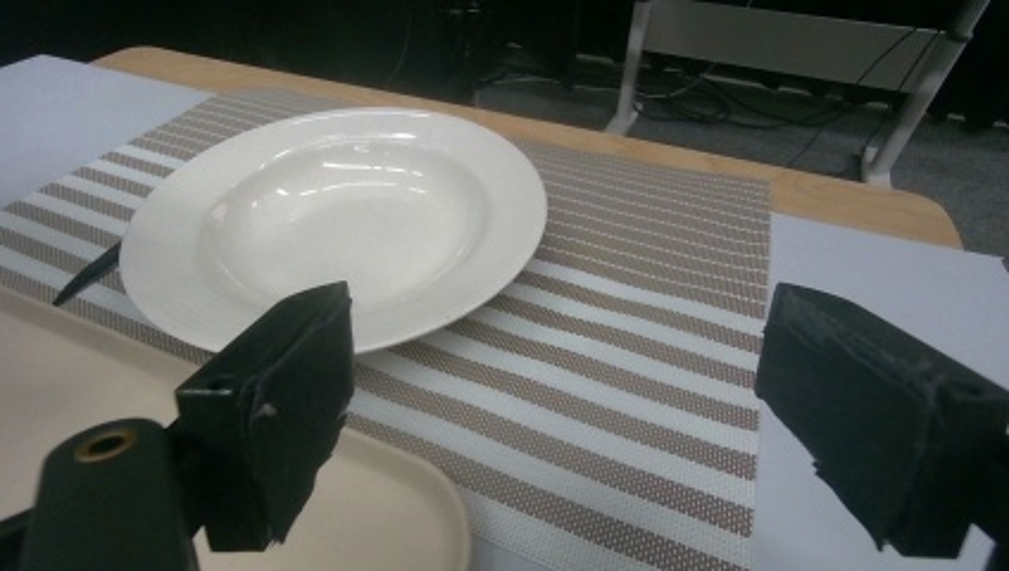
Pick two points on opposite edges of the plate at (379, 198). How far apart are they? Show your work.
True size ≈ 20.6 cm
Edges: (129, 229), (543, 229)
Apparent size = 543 - 129 = 414 px
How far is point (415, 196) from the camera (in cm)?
31.8
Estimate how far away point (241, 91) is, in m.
0.45
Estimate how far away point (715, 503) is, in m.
0.19
